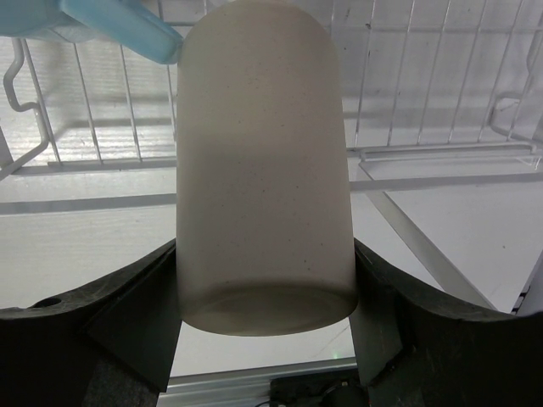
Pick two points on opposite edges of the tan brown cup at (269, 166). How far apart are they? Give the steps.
True size ≈ 6.2 cm
Endpoints: (176, 172), (346, 162)
Apparent size = √((346 − 176)² + (172 − 162)²) = 170 px
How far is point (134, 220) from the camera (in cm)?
30.1
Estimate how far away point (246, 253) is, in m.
0.096
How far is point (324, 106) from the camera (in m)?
0.123
